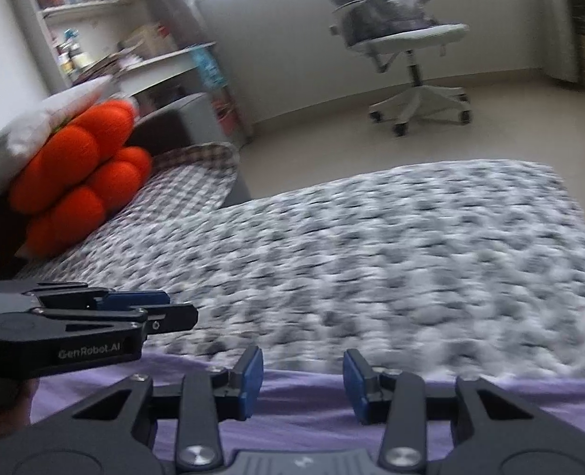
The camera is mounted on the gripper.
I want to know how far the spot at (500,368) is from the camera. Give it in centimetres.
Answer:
15.0 cm.
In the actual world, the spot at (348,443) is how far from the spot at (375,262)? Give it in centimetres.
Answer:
14.1 cm.
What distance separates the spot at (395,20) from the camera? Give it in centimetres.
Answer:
132.5 cm.
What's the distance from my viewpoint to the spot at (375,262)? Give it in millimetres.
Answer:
254 mm.
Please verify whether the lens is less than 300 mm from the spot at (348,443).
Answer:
Yep.
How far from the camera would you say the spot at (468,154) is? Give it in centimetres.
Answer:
120.6 cm.
